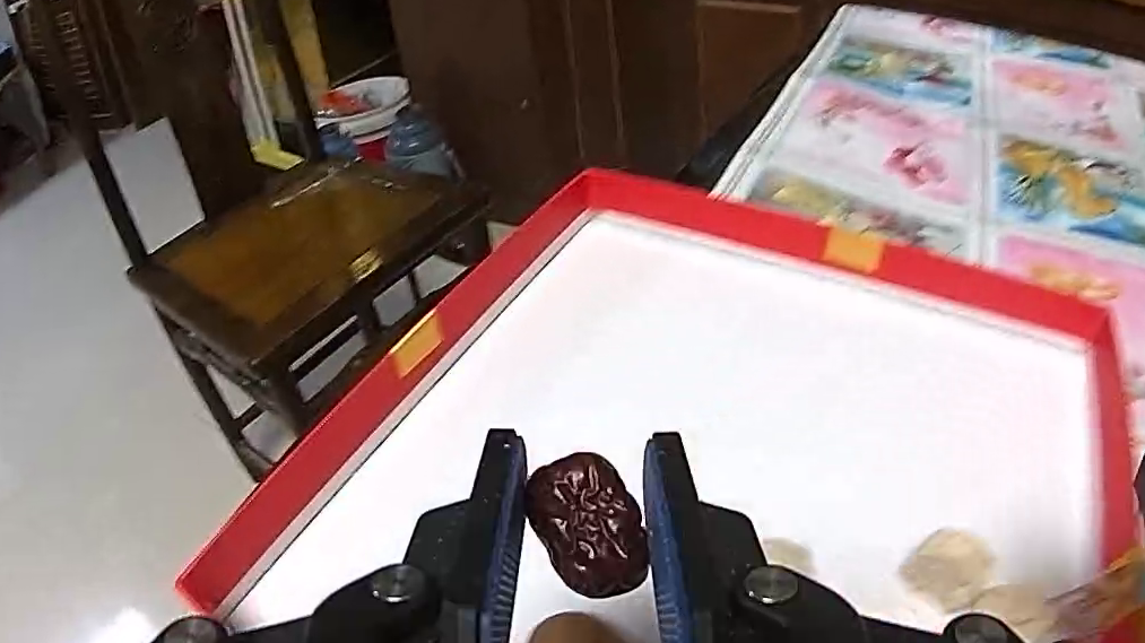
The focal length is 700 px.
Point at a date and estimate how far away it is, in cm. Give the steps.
Location: (581, 507)
Endpoints: (547, 549), (635, 500)
Size in the image = √((635 - 547)² + (549 - 500)²) = 101 px
True size ≈ 1.7 cm
Depth = focal length × true size / size in the image = 700 × 1.7 / 101 = 11.8 cm
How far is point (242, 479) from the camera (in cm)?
115.8
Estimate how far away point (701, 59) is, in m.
1.464
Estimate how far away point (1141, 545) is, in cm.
15.2
